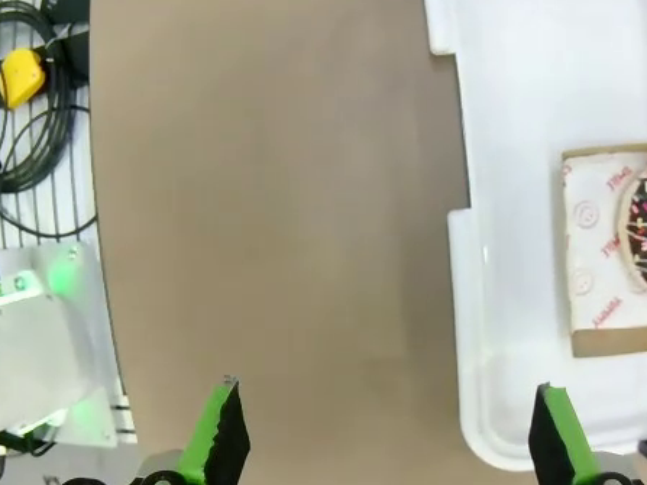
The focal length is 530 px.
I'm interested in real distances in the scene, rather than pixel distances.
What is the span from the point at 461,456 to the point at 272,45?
29.2 cm

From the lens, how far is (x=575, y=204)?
285mm

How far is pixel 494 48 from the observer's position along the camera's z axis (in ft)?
0.953

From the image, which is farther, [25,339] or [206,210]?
[25,339]

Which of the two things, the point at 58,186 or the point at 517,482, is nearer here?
the point at 517,482

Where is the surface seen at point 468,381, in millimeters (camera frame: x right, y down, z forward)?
(86, 83, 300)

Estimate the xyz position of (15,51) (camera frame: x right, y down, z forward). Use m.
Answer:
(-0.332, -0.205, 0.475)

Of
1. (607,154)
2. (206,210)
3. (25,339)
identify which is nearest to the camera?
(607,154)

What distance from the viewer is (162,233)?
0.346m

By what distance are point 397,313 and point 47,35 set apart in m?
0.454

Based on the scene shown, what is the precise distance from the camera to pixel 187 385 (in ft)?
1.163

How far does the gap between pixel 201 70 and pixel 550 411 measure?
29.7 cm

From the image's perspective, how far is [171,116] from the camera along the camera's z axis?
0.337 metres

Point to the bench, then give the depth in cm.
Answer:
[271,178], 32.7 cm

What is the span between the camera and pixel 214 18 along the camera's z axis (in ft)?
1.061

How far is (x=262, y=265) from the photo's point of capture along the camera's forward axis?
1.094 feet

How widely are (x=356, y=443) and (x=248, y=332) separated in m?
0.104

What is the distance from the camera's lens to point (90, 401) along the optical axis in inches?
20.85
